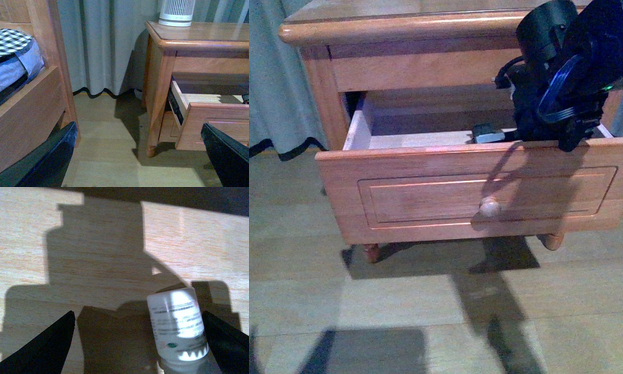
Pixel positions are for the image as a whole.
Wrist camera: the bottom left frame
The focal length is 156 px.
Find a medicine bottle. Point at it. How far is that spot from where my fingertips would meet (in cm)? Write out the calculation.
Where the fingertips would meet: at (136, 317), depth ≈ 10.0 cm
Medicine bottle: at (177, 323), depth ≈ 8.6 cm
Forward = object depth - fingertip depth = 8.6 - 10.0 = -1.4 cm
Right of the fingertips ≈ 2.1 cm
Down from the fingertips ≈ 0.0 cm
Straight-line distance = sqrt(forward^2 + right^2 + down^2) = sqrt((-1.4)^2 + 2.1^2 + 0.0^2) = 2.5 cm
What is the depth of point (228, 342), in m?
0.078
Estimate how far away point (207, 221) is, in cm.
11.6
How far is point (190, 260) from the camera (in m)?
0.113
